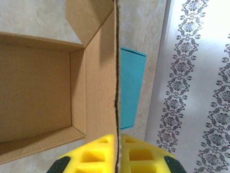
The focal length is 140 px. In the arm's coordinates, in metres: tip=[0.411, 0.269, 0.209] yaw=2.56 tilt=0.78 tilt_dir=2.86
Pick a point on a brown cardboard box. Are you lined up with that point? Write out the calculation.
Brown cardboard box: pixel (32, 90)
Where the gripper would land, going straight down: (36, 91)
Error right in the image ≈ -0.006 m
Error up in the image ≈ 0.002 m
Image right, in the arm's axes = (cos(yaw), sin(yaw)) = (cos(2.56), sin(2.56)) = (-0.836, 0.549)
Image up, in the arm's axes = (-sin(yaw), cos(yaw)) = (-0.549, -0.836)
Move = error right × image right + error up × image up = -0.006 × (-0.836, 0.549) + 0.002 × (-0.549, -0.836) = (0.004, -0.005) m
Goal = tip + move = (0.411, 0.269) + (0.004, -0.005) = (0.415, 0.264) m
Distance to move = √(0.004² + (-0.005)²) = 0.006 m
Lined up (within 0.02 m)? 0.006 < 0.02, so yes
